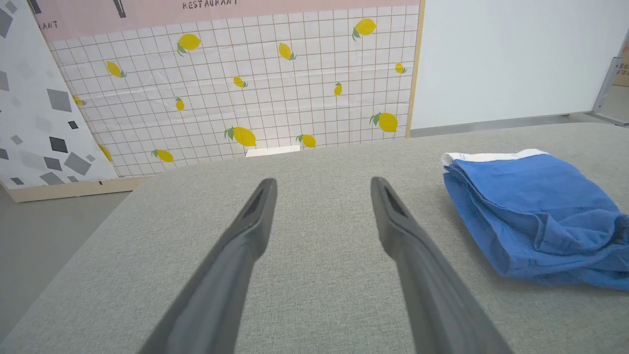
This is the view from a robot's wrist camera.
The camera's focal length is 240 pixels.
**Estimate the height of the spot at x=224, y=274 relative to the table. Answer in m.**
approx. 0.160 metres

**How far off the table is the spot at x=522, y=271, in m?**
approx. 0.023 metres

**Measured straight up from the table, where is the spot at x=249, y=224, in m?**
approx. 0.160 metres

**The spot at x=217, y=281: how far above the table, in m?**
approx. 0.161 metres

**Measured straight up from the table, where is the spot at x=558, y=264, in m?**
approx. 0.031 metres

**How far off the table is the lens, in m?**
approx. 0.215 metres

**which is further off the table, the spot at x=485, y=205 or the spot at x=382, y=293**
the spot at x=485, y=205

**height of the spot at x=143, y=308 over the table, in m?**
approx. 0.000 metres

